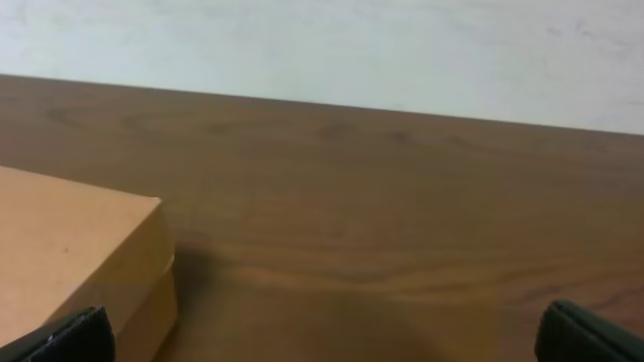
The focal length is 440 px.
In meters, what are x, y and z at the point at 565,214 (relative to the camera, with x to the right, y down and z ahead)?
(0.247, 0.034, 0.443)

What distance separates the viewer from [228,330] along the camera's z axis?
0.961ft

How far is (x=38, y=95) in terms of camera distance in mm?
560

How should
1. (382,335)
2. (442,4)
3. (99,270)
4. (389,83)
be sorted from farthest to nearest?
(389,83)
(442,4)
(382,335)
(99,270)

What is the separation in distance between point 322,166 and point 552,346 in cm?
39.2

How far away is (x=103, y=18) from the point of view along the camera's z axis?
0.558m

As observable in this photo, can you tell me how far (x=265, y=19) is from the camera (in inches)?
21.74

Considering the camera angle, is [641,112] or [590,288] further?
[641,112]

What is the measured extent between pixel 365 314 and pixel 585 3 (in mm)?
483

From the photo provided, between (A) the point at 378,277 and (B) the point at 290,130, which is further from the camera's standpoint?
(B) the point at 290,130

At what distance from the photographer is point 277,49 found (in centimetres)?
57.3

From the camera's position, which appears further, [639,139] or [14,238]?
[639,139]

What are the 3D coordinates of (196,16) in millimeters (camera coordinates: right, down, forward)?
(-159, -208, 553)

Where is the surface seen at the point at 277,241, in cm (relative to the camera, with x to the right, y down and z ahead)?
(-3.8, 5.1, 37.1)

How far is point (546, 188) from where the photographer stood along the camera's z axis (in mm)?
480

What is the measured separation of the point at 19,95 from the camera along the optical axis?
21.88 inches

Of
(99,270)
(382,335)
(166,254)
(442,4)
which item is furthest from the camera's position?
(442,4)

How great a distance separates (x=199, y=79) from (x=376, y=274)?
15.40 inches

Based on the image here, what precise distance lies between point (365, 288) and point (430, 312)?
5.0 centimetres

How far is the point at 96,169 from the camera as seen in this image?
1.429ft

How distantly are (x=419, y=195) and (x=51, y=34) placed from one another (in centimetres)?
51.6

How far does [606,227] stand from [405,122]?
26.6 centimetres

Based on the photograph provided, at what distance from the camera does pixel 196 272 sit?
0.333 meters
